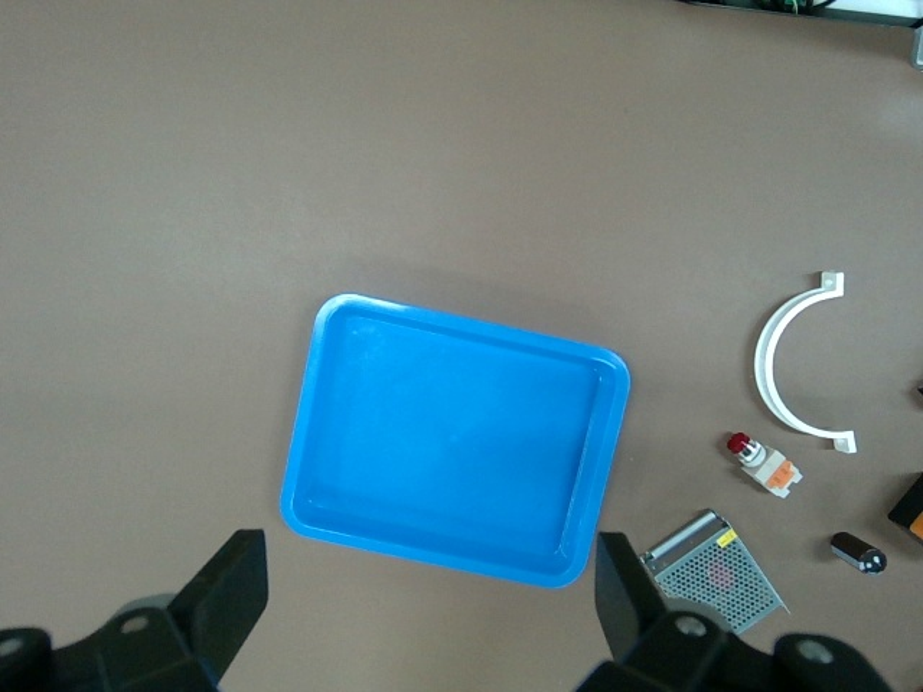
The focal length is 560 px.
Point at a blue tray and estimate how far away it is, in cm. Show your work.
Pixel: (325, 325)
Endpoints: (297, 409), (609, 475)
Apparent size = sqrt((609 - 297)**2 + (475 - 409)**2) = 319 px
True size ~ 33.7 cm
Distance from the camera = focal length * true size / apparent size = 560 * 33.7 / 319 = 59.2 cm
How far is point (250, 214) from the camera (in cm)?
59.4
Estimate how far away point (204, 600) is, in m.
0.116
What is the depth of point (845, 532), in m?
0.634
